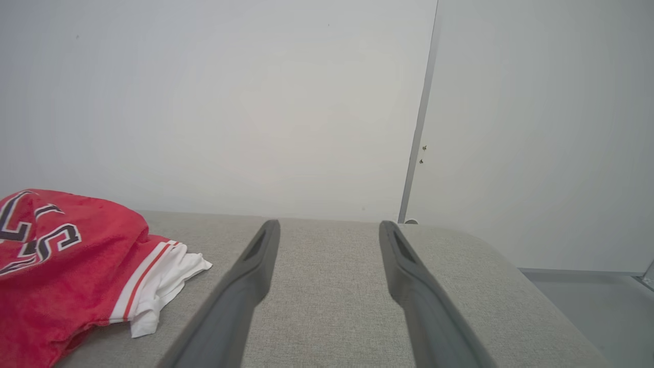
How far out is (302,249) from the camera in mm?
378

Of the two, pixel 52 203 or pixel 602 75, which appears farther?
pixel 602 75

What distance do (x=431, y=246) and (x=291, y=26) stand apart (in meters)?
0.499

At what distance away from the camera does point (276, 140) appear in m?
0.593

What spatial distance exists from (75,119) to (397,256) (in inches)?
31.25

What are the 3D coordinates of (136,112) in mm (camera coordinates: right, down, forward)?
(-428, -160, 564)

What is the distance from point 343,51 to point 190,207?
528mm

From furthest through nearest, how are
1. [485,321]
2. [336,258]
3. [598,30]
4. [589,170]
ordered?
[589,170]
[598,30]
[336,258]
[485,321]

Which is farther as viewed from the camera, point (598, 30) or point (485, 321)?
point (598, 30)

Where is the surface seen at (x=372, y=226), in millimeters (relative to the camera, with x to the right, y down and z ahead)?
(90, 83, 484)

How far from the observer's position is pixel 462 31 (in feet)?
1.721

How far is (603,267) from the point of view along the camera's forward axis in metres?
0.764

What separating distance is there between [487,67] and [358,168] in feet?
1.186

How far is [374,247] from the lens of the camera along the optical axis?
39.8cm

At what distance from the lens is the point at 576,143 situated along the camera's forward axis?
61.4cm

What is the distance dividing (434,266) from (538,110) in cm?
50.4

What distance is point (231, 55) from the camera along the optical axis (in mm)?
528

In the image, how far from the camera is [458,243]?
0.445 metres

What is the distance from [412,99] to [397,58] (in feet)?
0.303

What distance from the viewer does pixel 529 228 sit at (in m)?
0.711

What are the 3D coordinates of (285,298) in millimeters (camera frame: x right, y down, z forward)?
(-45, 131, 286)

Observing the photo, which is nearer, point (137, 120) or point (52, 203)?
point (52, 203)

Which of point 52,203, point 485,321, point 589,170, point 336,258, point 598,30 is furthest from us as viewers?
point 589,170
